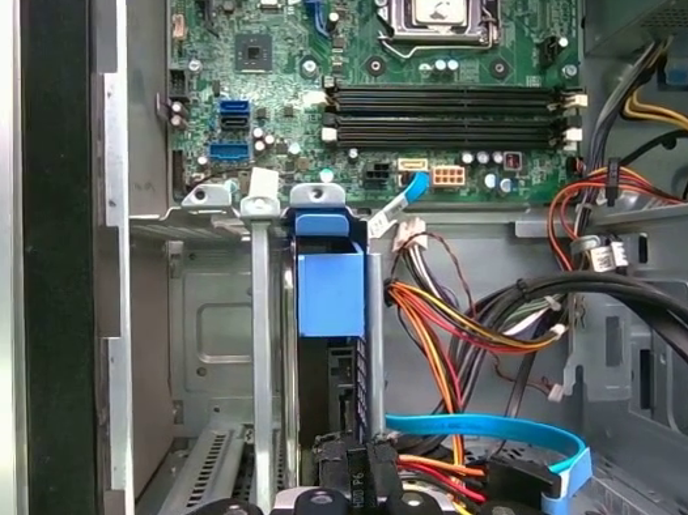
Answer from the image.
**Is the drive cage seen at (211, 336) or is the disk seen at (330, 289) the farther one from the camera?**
The drive cage.

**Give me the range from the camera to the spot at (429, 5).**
311 mm.

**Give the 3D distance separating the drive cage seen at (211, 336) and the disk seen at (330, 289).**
172 mm.

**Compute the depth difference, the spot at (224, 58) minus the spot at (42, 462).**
163 mm.

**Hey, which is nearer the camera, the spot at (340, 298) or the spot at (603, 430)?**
The spot at (340, 298).

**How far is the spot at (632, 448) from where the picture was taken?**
279 mm.

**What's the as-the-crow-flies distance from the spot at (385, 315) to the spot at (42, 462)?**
210 mm.

